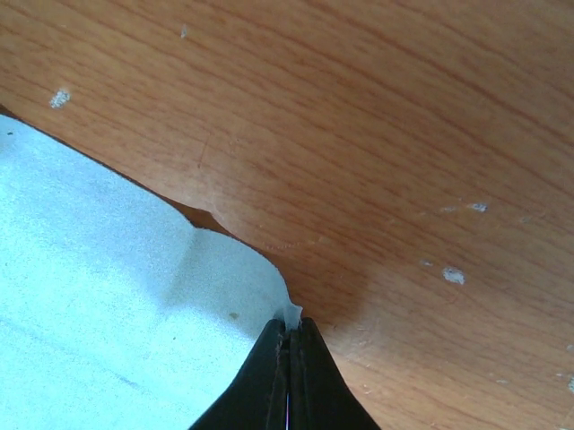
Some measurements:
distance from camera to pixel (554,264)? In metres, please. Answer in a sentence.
From the lens, pixel (554,264) is about 0.083 metres away.
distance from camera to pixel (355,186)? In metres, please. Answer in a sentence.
From the lens, pixel (355,186) is about 0.082 metres away.
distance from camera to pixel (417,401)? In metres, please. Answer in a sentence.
From the lens, pixel (417,401) is about 0.101 metres away.
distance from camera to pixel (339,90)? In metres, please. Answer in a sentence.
From the lens, pixel (339,90) is about 0.075 metres away.
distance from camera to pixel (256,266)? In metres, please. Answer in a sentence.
From the lens, pixel (256,266) is about 0.091 metres away.
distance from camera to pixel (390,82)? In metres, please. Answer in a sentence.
From the lens, pixel (390,82) is about 0.073 metres away.
